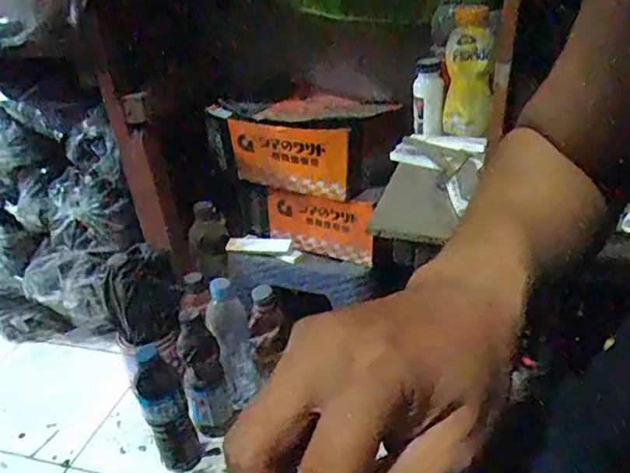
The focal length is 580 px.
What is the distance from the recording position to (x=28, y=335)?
1137mm

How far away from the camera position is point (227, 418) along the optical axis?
0.934 meters

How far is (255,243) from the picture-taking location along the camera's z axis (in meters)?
0.918

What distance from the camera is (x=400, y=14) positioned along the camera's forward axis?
36.30 inches

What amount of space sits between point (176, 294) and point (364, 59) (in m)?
0.500

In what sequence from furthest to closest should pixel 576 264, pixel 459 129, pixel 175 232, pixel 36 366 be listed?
1. pixel 36 366
2. pixel 175 232
3. pixel 459 129
4. pixel 576 264

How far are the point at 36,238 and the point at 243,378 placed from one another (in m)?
0.431

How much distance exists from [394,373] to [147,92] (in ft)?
2.298

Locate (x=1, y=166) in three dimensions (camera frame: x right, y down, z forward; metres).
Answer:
(-0.494, -0.111, 0.907)

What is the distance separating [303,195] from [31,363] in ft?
2.023

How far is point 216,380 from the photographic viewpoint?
2.939ft

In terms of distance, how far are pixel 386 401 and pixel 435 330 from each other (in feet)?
0.125

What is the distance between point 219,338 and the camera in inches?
35.14

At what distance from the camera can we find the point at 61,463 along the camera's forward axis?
35.13 inches

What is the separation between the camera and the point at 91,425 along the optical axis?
0.971 m

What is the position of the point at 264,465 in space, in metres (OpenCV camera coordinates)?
(-0.018, 0.080, 0.202)

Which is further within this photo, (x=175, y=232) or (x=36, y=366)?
(x=36, y=366)

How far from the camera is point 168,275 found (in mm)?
929

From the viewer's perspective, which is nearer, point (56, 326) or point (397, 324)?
point (397, 324)

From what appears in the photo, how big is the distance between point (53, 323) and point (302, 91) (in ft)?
2.106

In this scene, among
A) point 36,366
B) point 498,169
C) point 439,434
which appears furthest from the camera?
point 36,366

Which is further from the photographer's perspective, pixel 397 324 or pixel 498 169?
pixel 498 169

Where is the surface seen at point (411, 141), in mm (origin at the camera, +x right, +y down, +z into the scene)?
(125, -124, 750)
